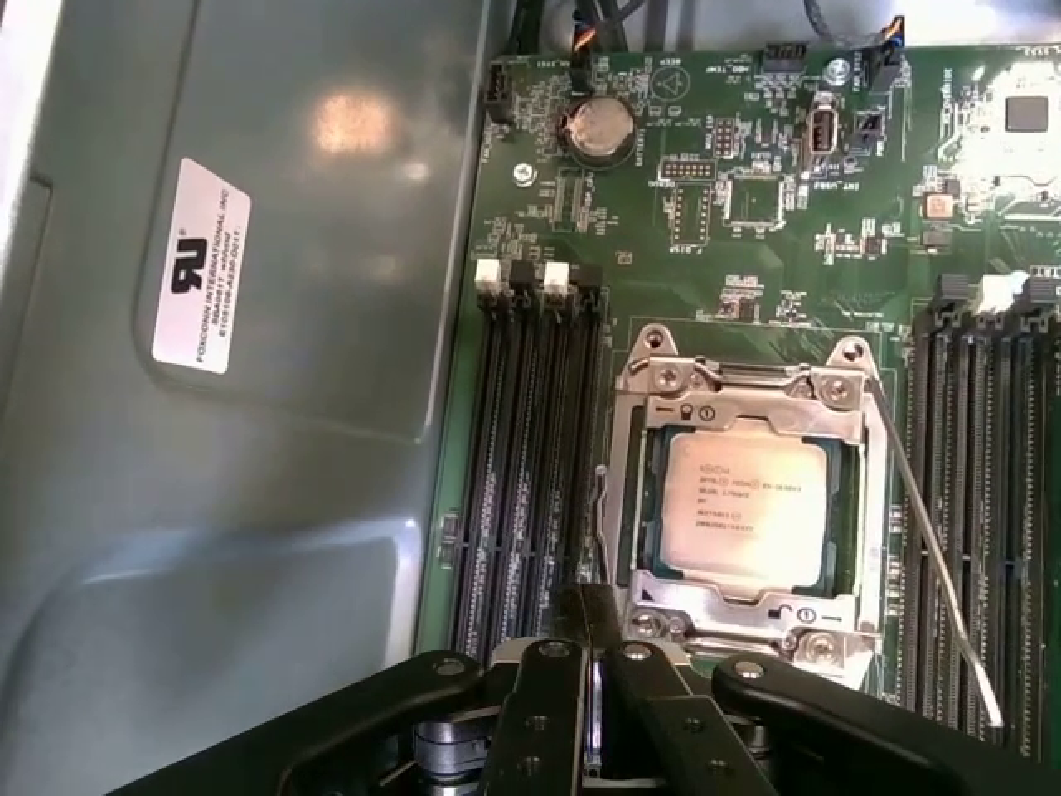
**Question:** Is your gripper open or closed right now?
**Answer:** Closed or nearly closed

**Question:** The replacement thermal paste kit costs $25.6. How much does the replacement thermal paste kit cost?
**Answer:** The replacement thermal paste kit costs $25.6.

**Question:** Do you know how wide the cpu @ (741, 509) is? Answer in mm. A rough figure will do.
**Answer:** 43

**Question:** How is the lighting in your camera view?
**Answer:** The scene is brightly lit, with glare on the shiny metal surfaces and at the upper right of the board.

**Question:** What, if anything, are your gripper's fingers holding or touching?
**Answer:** The fingertips are right by the thin metal lever on the left of the processor socket, but it's not clear whether they are gripping it.

